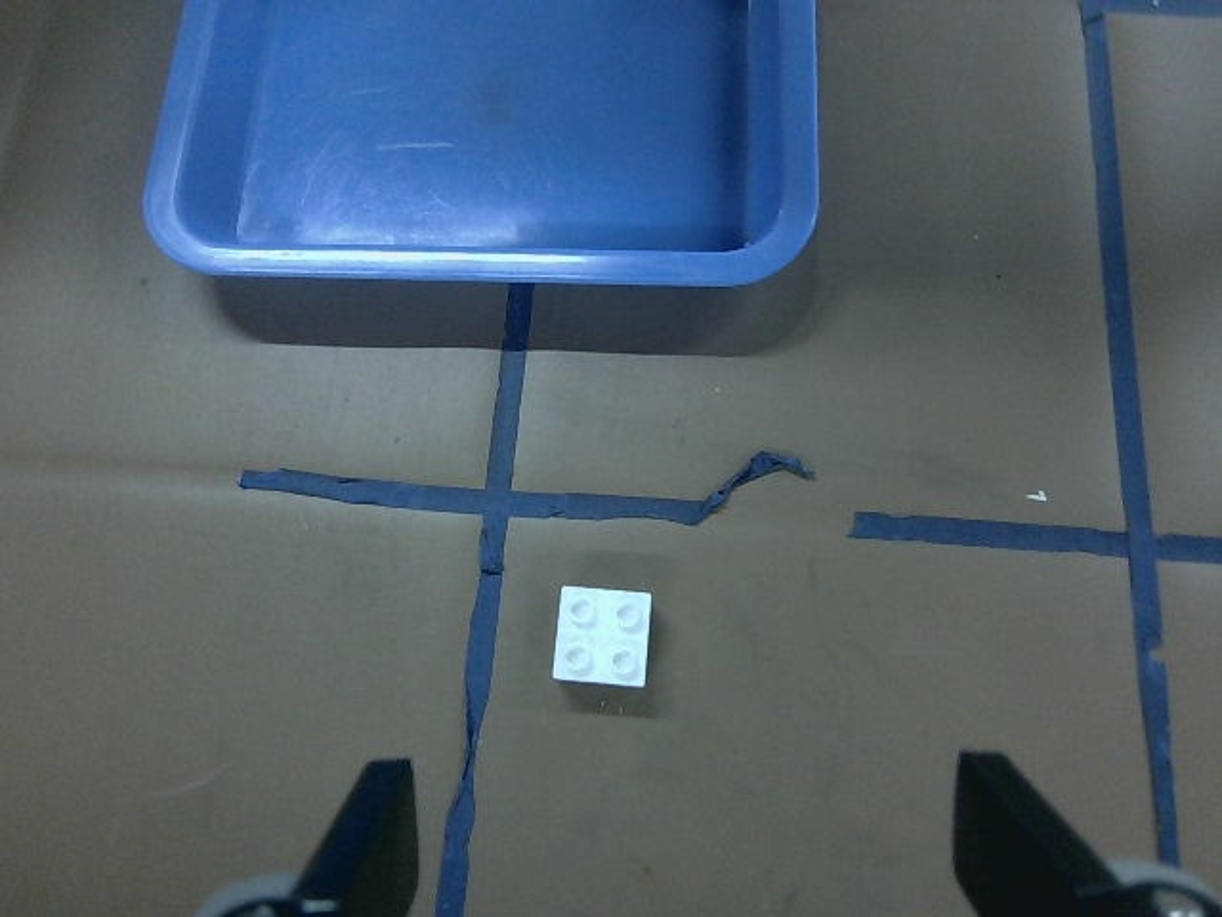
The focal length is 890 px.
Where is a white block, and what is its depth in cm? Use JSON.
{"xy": [604, 621], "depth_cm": 30.4}
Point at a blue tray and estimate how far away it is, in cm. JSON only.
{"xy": [587, 142], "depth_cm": 37.9}
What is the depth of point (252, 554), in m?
0.337
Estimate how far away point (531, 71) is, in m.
0.390
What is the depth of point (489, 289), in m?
0.362
